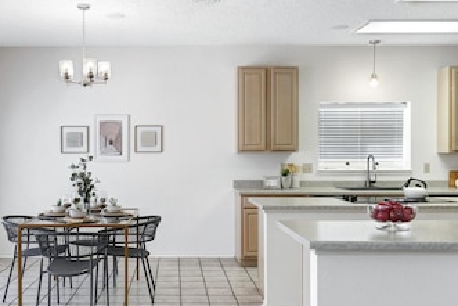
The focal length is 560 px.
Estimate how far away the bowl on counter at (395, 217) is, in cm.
294.7
